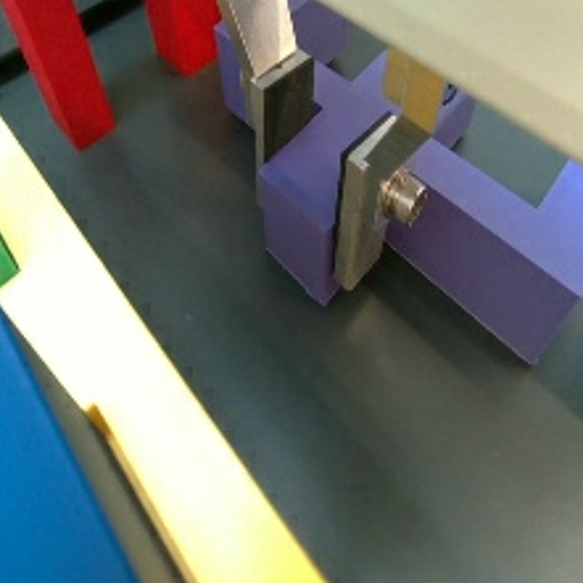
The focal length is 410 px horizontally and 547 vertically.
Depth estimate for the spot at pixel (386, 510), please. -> 0.116 meters
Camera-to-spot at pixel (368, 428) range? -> 0.127 meters
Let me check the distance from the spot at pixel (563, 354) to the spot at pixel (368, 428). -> 0.070 meters
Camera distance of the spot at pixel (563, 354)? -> 0.137 meters
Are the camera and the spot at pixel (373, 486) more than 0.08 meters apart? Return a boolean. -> True
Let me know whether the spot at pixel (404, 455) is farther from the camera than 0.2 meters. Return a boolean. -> False
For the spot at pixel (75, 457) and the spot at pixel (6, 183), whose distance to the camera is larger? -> The spot at pixel (6, 183)
